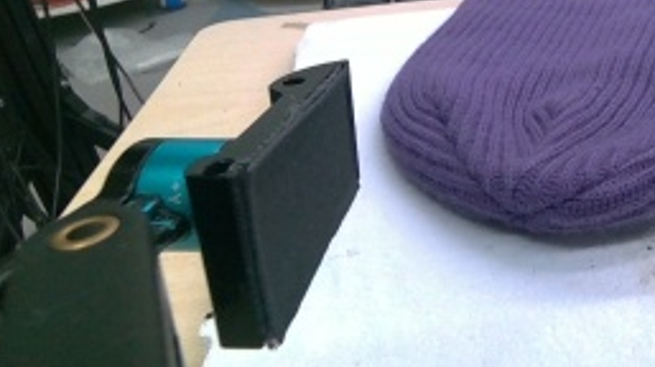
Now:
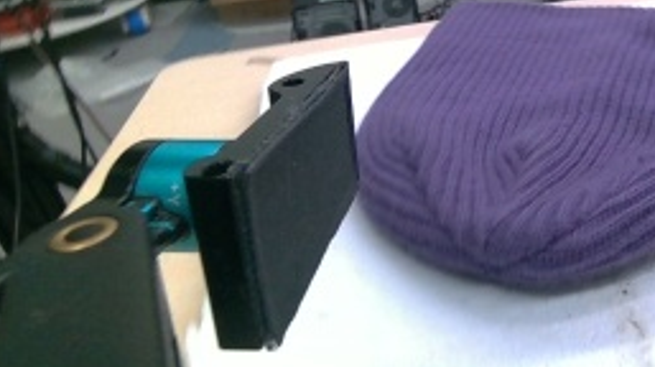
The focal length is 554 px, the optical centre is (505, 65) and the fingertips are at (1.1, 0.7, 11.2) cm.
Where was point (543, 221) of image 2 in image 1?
[572, 172]
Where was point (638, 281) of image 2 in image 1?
out of view
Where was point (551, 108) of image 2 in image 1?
[582, 73]
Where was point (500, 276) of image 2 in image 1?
[526, 223]
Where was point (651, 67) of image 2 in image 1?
out of view
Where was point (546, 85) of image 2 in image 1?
[577, 53]
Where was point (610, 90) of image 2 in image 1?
[641, 59]
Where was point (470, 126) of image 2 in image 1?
[500, 86]
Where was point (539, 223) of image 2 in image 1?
[567, 173]
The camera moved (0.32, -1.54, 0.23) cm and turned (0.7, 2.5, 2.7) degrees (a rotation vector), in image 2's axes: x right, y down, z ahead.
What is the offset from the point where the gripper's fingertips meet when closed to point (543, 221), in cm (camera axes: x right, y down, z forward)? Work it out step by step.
Same point in image 1: (572, 172)
Lens distortion: small
With the camera's turn undone = (572, 172) rotated by (-0.7, -2.5, -2.7) degrees = (553, 176)
Disparity in y = 176 − 221 = -45 px
Pixels from centre = 176 − 65 = 111 px
Depth = (focal length × move down − pixels from centre × move ahead) ÷ disparity = (554 × (-1.54) − 111 × 0.23) ÷ (-45) = (-853.16 − 25.53) ÷ (-45) = -878.69 ÷ (-45) = 19.5 cm
Right of the camera = (x − centre x) × depth ÷ focal length = (543 − 505) × 19.5 ÷ 554 = 1.3 cm
Down from the camera = (y − centre y) × depth ÷ focal length = (221 − 65) × 19.5 ÷ 554 = 5.5 cm
Offset = (right, down, depth) − fingertips = (1.3, 5.5, 19.5) − (1.1, 0.7, 11.2) = (0.2, 4.8, 8.3) cm
Between the fingers? no
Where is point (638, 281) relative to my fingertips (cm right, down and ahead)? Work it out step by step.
Same point in image 1: out of view, so can't triangulate
Estimated depth ≈ 19.9 cm
Right of the camera = (x − centre x) × depth ÷ focal length = (638 − 505) × 19.9 ÷ 554 = 4.8 cm
Down from the camera = (y − centre y) × depth ÷ focal length = (281 − 65) × 19.9 ÷ 554 = 7.8 cm
Offset = (right, down, depth) − fingertips = (4.8, 7.8, 19.9) − (1.1, 0.7, 11.2) = (3.7, 7.1, 8.7) cm
Between the fingers? no
